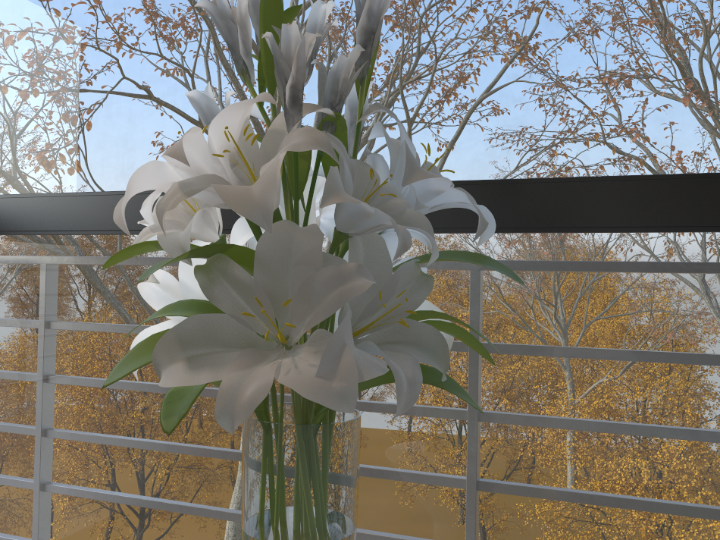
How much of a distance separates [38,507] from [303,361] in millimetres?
5890

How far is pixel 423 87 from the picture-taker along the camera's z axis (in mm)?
3338

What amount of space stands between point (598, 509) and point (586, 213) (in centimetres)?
3421

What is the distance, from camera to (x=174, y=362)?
627 millimetres

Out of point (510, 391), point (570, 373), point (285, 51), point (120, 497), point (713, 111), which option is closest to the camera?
point (285, 51)

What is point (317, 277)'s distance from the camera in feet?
2.09

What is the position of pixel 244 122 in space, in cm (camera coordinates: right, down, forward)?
(-13, -16, 73)

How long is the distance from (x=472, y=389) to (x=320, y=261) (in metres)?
4.38

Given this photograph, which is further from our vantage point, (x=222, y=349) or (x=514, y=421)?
(x=514, y=421)

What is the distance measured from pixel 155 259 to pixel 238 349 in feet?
17.3

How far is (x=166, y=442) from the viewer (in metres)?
5.34

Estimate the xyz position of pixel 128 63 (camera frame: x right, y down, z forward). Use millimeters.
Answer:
(-1309, -1168, 3776)

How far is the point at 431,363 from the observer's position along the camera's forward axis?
27.8 inches

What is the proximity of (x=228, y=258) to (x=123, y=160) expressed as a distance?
3337 millimetres

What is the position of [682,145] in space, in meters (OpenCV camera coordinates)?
(1.29, -0.49, 2.70)

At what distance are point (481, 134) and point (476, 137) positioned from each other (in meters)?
0.04

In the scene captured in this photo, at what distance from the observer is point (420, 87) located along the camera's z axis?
331cm

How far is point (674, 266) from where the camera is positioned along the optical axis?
4222mm

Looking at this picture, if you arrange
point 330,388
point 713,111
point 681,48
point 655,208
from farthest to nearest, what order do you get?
point 681,48 → point 713,111 → point 655,208 → point 330,388

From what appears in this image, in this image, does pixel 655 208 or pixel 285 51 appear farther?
pixel 655 208

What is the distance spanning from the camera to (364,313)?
74 centimetres

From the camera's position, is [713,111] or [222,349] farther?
[713,111]

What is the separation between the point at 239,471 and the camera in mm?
14219
